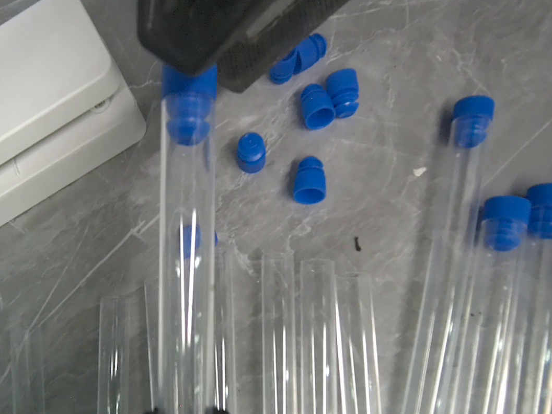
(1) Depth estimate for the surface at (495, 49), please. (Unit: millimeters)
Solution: 221 millimeters
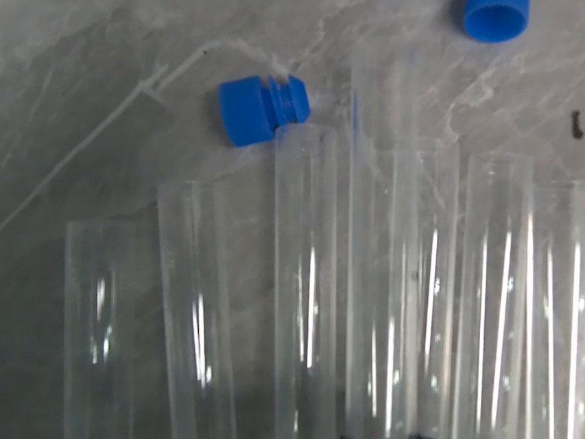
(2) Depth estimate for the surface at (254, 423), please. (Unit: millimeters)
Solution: 125 millimeters
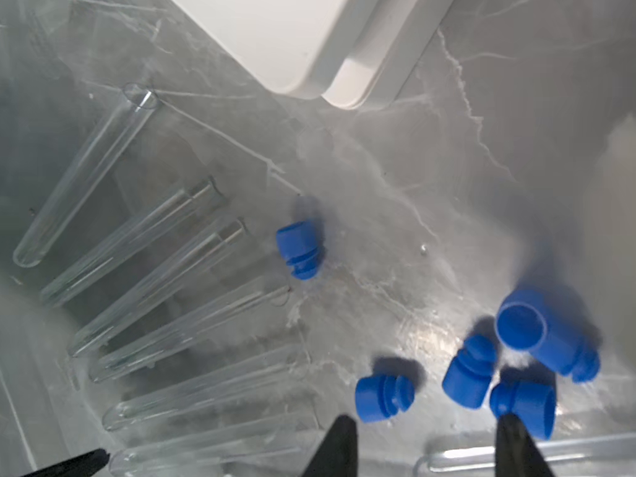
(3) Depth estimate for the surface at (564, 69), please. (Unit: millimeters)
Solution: 113 millimeters
